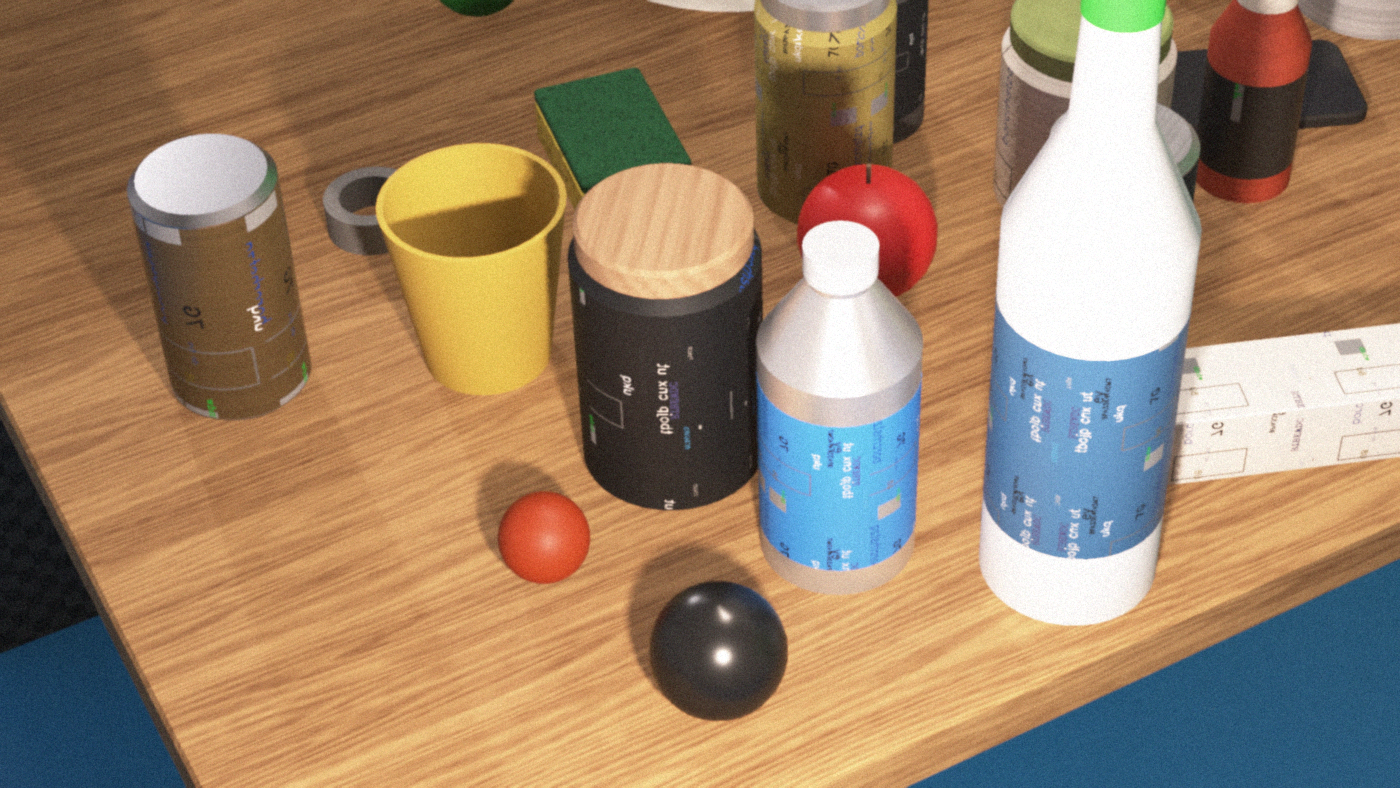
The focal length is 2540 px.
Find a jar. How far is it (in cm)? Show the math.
Position in the image: (667, 335)
Opposite edges: (662, 164), (671, 510)
Size in pixels = √((671 − 662)² + (510 − 164)²) = 346 px
Actual size ≈ 15.3 cm
Depth = focal length × actual size / size in pixels = 2540 × 15.3 / 346 = 112.3 cm
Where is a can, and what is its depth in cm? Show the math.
Position in the image: (221, 275)
Opposite edges: (193, 136), (249, 418)
Size in pixels = √((249 − 193)² + (418 − 136)²) = 288 px
Actual size ≈ 13.2 cm
Depth = focal length × actual size / size in pixels = 2540 × 13.2 / 288 = 116.4 cm
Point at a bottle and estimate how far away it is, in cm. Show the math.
Position in the image: (1089, 339)
Opposite edges: (995, 304), (1189, 317)
Size in pixels = √((1189 − 995)² + (317 − 304)²) = 194 px
Actual size ≈ 7.4 cm
Depth = focal length × actual size / size in pixels = 2540 × 7.4 / 194 = 96.9 cm
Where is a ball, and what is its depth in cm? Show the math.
Position in the image: (544, 537)
Opposite edges: (523, 496), (564, 578)
Size in pixels = √((564 − 523)² + (578 − 496)²) = 92 px
Actual size ≈ 3.9 cm
Depth = focal length × actual size / size in pixels = 2540 × 3.9 / 92 = 107.7 cm
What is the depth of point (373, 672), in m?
1.062
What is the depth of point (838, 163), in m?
1.235
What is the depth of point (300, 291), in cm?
124.6
